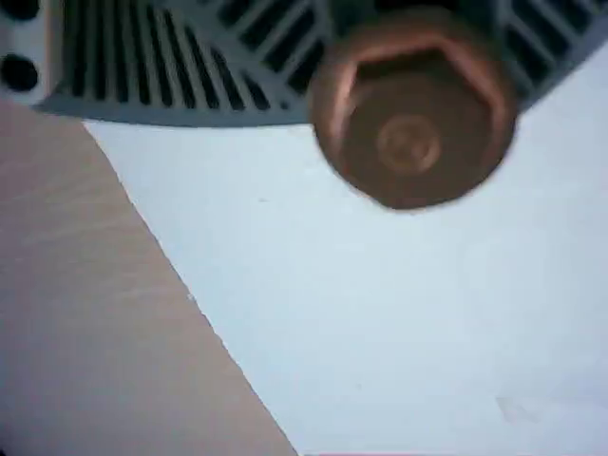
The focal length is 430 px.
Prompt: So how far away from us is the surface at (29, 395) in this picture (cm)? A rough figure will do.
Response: 20 centimeters

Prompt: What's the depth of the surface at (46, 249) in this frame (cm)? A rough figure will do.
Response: 23 centimeters

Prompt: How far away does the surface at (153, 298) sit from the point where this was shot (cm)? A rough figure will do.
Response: 24 centimeters

